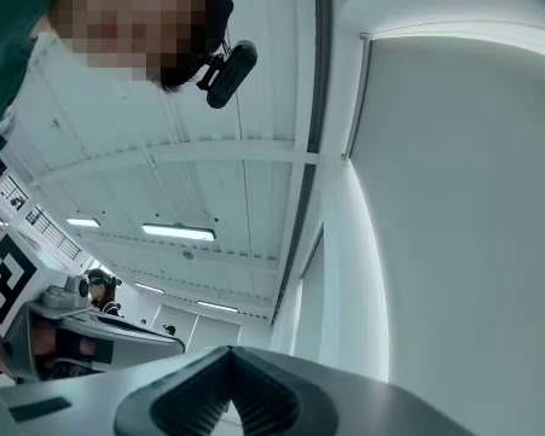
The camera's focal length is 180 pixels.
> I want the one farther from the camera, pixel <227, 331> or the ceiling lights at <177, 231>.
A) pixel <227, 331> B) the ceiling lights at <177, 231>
A
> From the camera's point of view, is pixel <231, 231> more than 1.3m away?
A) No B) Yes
B
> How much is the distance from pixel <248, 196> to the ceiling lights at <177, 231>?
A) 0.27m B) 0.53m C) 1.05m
C
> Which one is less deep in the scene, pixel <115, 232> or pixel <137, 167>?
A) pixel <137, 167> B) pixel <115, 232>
A
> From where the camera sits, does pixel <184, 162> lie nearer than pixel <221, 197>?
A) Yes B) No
A
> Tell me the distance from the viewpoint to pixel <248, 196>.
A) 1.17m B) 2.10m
B
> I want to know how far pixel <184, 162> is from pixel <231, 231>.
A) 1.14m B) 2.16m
A
